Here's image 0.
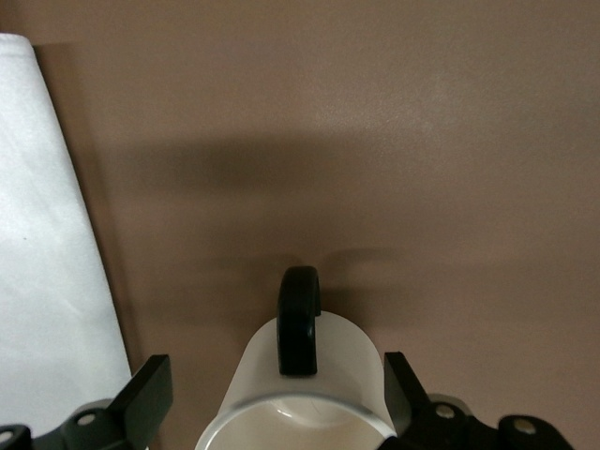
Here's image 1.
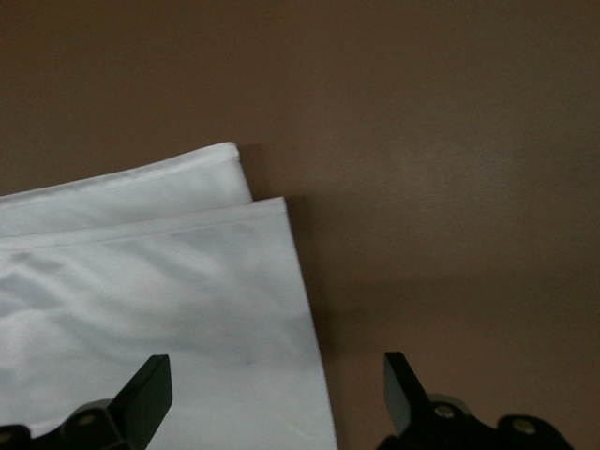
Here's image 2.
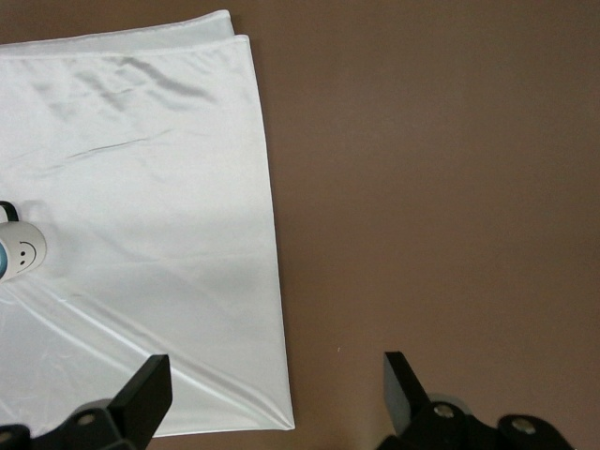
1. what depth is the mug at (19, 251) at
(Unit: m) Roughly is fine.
0.55 m
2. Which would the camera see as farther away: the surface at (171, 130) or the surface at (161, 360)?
The surface at (171, 130)
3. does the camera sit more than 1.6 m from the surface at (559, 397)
No
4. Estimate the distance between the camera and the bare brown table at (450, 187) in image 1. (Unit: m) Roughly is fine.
0.23 m
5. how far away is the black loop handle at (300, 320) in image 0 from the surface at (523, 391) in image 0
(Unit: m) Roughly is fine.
0.17 m
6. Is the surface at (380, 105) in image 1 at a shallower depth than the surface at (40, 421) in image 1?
Yes
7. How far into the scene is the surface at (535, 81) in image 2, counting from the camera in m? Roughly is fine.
0.56 m
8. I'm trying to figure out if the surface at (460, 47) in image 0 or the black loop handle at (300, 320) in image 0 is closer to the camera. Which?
The black loop handle at (300, 320) in image 0
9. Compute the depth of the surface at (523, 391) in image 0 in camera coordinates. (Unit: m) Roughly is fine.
0.22 m
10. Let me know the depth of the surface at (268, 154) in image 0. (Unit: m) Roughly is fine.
0.20 m
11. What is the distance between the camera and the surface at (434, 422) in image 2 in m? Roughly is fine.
0.10 m
